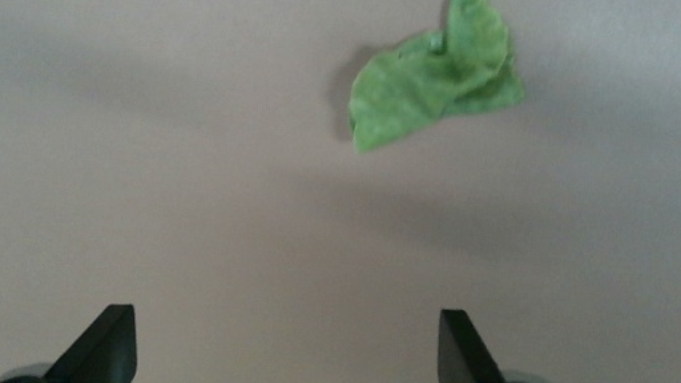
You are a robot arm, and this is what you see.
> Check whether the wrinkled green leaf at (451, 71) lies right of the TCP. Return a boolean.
true
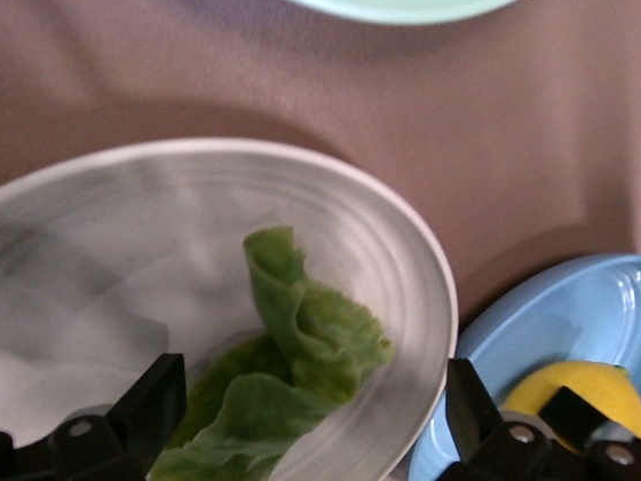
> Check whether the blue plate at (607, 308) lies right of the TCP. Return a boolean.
true
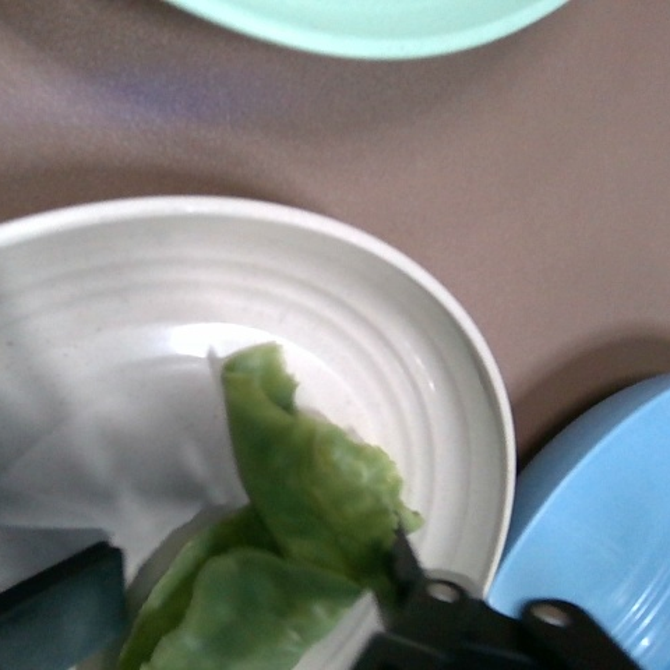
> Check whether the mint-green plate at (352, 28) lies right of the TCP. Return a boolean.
true
